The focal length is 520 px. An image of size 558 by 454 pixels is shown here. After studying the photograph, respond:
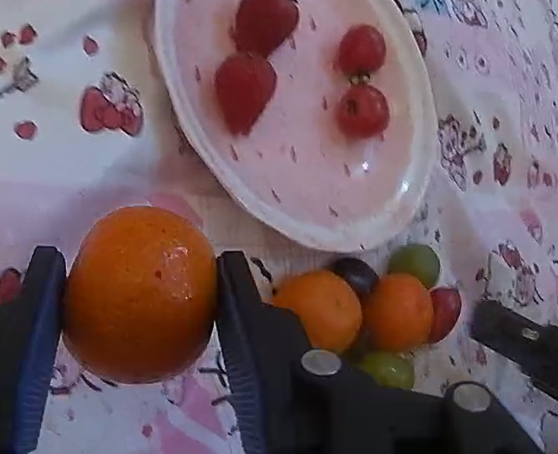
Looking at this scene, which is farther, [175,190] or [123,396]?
[175,190]

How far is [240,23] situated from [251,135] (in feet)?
0.194

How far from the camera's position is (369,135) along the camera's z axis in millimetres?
297

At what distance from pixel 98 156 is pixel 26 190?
33 millimetres

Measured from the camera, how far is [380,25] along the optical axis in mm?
325

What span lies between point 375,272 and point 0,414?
23.0 centimetres

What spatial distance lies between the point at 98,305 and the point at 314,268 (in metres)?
0.174

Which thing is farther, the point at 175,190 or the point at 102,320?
the point at 175,190

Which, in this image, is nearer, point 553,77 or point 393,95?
point 393,95

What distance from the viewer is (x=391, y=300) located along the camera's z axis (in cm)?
26.8

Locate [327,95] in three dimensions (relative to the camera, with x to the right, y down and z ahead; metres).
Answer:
(0.030, -0.077, 0.302)

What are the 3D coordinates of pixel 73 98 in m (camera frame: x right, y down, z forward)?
(-0.083, -0.052, 0.192)

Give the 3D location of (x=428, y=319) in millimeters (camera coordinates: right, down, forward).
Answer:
(84, 52, 274)

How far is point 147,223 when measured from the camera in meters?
0.113

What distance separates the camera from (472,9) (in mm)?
394

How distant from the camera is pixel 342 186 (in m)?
0.295

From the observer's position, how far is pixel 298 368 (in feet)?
0.281

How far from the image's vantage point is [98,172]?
0.623ft

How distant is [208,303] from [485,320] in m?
0.214

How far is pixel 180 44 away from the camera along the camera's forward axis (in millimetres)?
228

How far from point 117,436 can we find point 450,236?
0.244m

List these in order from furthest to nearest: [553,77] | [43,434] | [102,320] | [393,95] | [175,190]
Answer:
[553,77]
[393,95]
[175,190]
[43,434]
[102,320]

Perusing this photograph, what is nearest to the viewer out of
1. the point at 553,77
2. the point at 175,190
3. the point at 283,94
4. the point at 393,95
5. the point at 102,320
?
the point at 102,320
